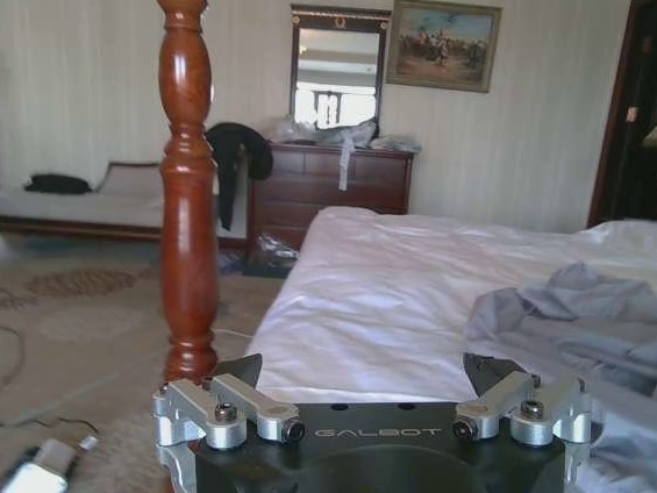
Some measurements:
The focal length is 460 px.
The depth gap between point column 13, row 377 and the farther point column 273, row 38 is 6.3 ft.
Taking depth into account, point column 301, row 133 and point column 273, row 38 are 2.9 ft apart.
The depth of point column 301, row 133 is 10.8 ft.
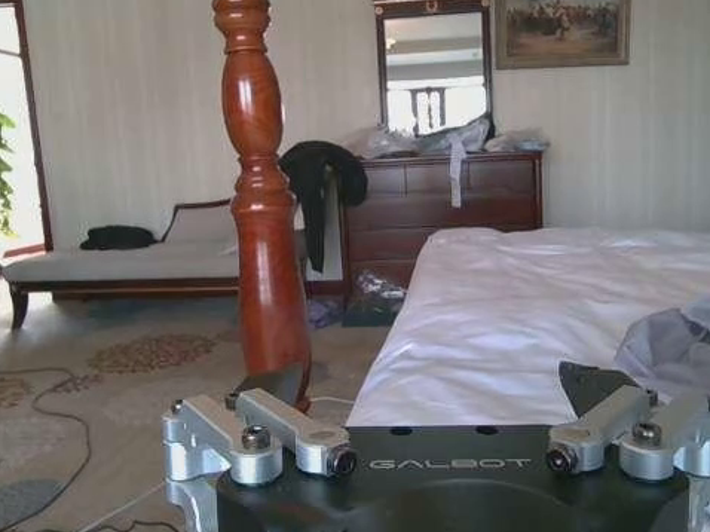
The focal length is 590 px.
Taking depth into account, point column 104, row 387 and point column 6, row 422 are 1.2 ft apart.
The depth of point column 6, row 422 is 7.4 ft.
